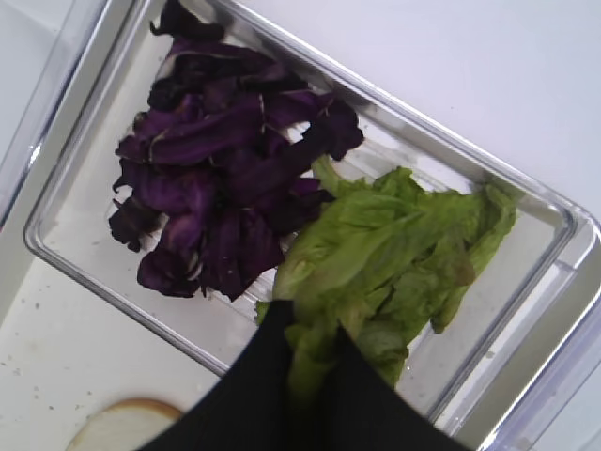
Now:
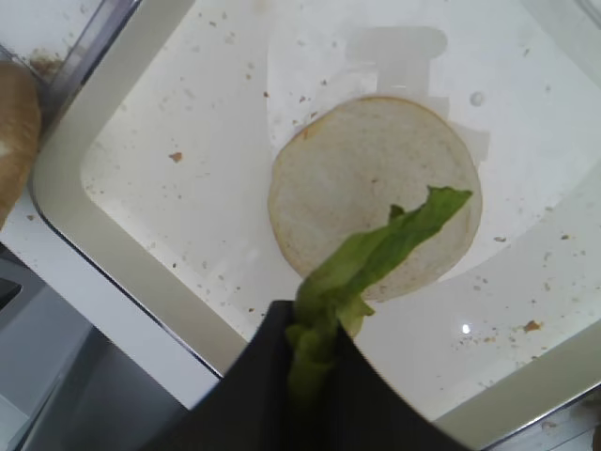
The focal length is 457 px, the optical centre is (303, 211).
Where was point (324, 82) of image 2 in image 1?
[89, 392]
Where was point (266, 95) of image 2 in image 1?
[51, 408]
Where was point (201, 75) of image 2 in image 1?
[4, 400]
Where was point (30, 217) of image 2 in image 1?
out of view
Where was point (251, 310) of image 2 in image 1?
out of view
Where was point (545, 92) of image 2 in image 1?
hidden
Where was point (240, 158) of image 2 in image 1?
out of view
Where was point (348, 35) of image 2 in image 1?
[97, 358]
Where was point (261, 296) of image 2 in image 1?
out of view
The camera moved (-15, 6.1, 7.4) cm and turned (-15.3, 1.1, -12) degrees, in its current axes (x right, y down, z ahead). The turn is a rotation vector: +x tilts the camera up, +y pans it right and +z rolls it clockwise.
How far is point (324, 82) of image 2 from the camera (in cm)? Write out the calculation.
Same point in image 1: (89, 392)
Lens distortion: small
With the camera's turn undone = (89, 392) rotated by (15.3, -1.1, 12) degrees = (71, 217)
Disparity in x = 71 − 324 = -253 px
Pixels from centre = 71 − 303 = -232 px
Depth = (focal length × move right − pixels from centre × move ahead) ÷ disparity = (457 × (-15) − (-232) × 7.4) ÷ (-253) = (-6855 − (-1716.8)) ÷ (-253) = -5138.2 ÷ (-253) = 20.3 cm
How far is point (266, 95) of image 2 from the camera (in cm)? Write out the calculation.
Same point in image 1: (51, 408)
Lens distortion: small
With the camera's turn undone = (51, 408) rotated by (15.3, -1.1, 12) degrees = (33, 224)
Disparity in x = 33 − 266 = -233 px
Pixels from centre = 33 − 303 = -270 px
Depth = (focal length × move right − pixels from centre × move ahead) ÷ disparity = (457 × (-15) − (-270) × 7.4) ÷ (-233) = (-6855 − (-1998)) ÷ (-233) = -4857 ÷ (-233) = 20.8 cm
